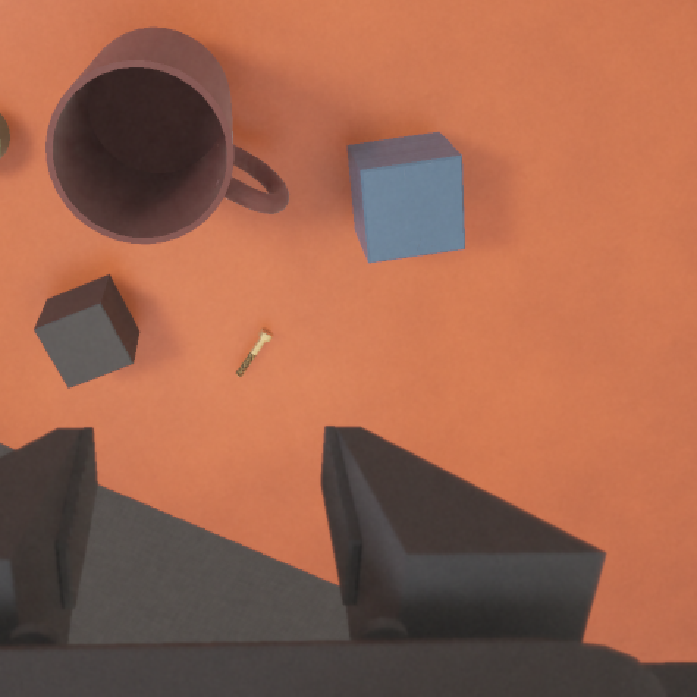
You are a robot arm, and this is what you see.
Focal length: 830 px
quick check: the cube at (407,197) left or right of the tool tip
right

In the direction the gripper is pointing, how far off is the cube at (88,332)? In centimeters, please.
30.7 cm

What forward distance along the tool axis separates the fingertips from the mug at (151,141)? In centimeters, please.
34.7 cm

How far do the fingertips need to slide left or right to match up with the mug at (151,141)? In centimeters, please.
3.3 cm to the left

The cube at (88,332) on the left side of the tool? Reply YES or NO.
YES

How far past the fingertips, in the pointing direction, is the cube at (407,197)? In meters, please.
0.297 m

